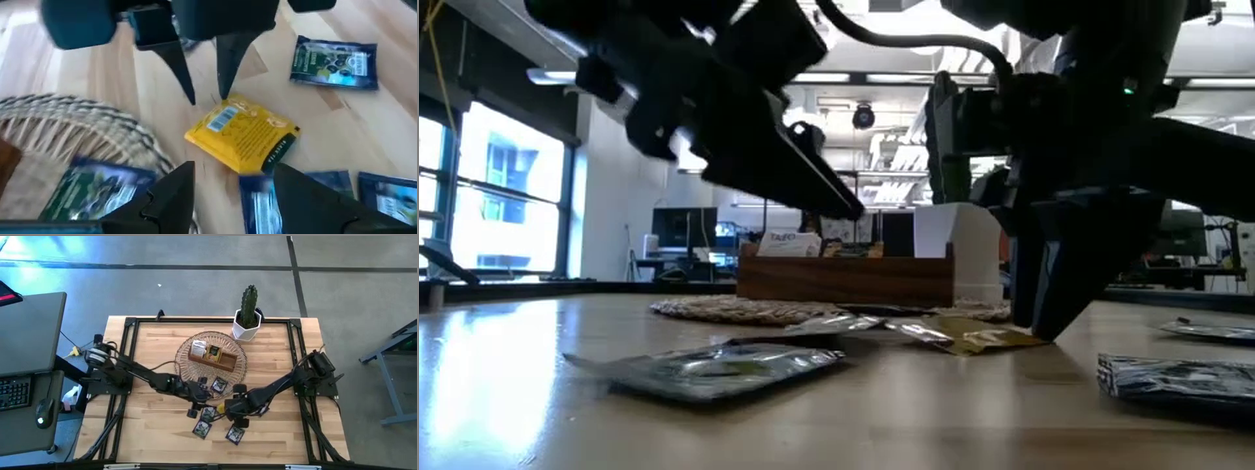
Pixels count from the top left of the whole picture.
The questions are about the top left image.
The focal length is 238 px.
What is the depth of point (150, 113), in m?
0.22
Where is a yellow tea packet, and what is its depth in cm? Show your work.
Pixel: (242, 135)
Opposite edges: (210, 111), (281, 158)
Apparent span = sqrt((281 - 210)**2 + (158 - 111)**2) = 85 px
True span ~ 6.9 cm
Distance = focal length * true span / apparent span = 238 * 6.9 / 85 = 19.3 cm
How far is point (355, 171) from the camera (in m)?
0.17
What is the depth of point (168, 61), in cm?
16.9
